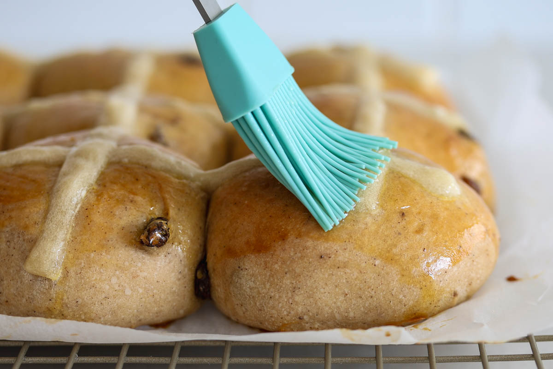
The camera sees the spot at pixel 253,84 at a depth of 223 millimeters.
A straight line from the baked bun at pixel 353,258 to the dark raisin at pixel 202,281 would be 47 millimeters long.
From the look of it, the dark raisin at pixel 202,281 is 250 millimeters from the camera.
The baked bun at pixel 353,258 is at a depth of 231 millimeters.
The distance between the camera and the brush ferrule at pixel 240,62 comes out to 224 millimeters.
